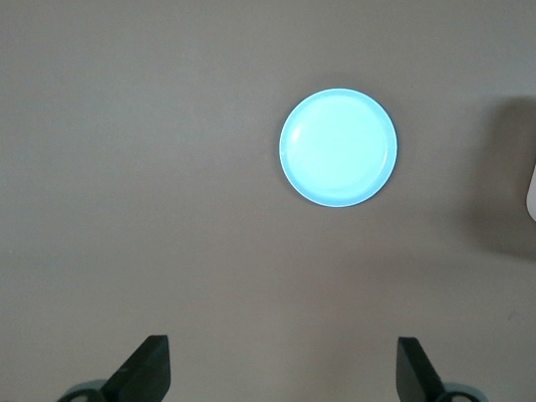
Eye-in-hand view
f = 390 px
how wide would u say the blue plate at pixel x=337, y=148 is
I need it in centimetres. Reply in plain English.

That'd be about 18.8 centimetres.

